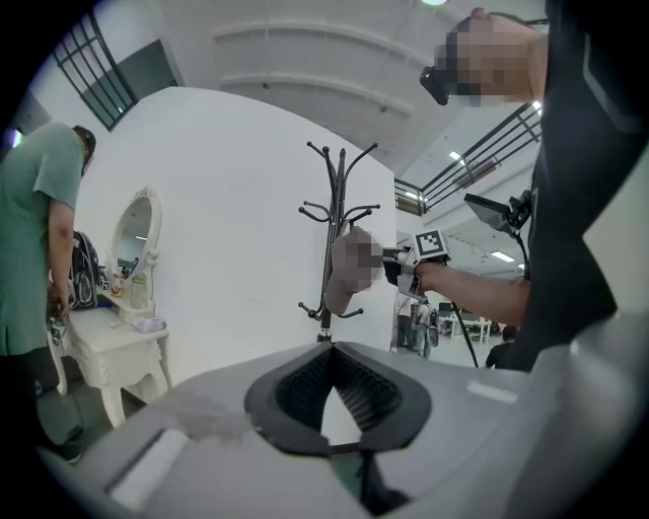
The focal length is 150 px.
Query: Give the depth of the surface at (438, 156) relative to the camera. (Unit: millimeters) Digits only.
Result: 3792
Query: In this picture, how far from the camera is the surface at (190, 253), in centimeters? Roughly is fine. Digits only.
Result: 65
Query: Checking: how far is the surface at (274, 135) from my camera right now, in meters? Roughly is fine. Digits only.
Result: 0.91
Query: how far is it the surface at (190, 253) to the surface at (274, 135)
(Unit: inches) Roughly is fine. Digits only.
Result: 39
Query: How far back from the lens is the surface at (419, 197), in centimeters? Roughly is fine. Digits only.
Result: 310
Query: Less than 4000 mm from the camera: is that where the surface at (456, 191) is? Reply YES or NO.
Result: YES
